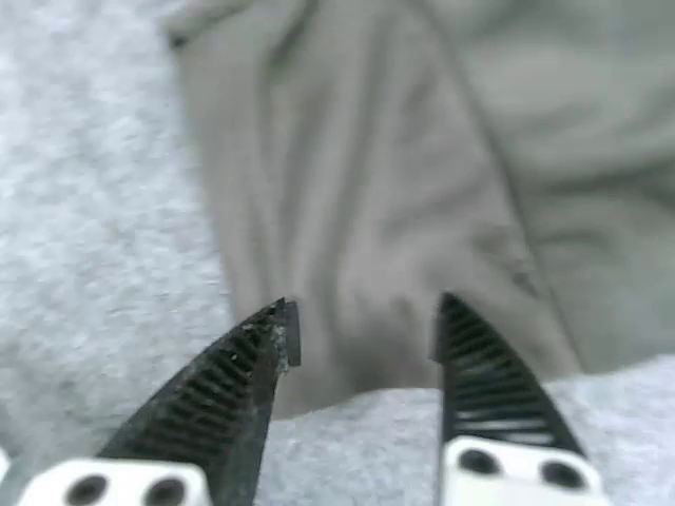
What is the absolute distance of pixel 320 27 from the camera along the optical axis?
0.117m

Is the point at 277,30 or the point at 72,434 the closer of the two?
the point at 277,30

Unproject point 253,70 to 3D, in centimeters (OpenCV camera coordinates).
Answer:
(-1.9, -4.3, 11.8)

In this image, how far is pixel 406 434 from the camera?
6.90 inches

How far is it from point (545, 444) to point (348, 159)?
0.083 meters

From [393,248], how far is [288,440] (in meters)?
0.083

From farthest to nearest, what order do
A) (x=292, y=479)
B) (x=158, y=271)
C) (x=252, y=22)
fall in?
(x=292, y=479)
(x=158, y=271)
(x=252, y=22)

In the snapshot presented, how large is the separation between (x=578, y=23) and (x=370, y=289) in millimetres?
87

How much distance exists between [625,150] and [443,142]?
0.049 meters

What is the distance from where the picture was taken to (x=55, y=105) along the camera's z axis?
11.8cm

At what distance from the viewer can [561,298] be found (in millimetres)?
153

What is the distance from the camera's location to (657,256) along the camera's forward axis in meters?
0.146

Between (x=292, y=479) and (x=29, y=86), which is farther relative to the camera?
(x=292, y=479)

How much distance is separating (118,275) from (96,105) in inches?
1.90

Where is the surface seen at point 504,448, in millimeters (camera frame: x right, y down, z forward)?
(28, 33, 79)

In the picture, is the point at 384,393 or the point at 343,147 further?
the point at 384,393

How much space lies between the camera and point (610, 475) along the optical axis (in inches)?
7.59

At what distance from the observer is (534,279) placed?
14.9 cm

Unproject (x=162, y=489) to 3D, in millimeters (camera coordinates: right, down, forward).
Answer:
(-25, 36, 72)

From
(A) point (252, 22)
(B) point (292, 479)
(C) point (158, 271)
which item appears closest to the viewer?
(A) point (252, 22)

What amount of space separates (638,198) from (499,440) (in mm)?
95

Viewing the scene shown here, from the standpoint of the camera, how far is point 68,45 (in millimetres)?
113

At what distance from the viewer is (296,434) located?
0.172m
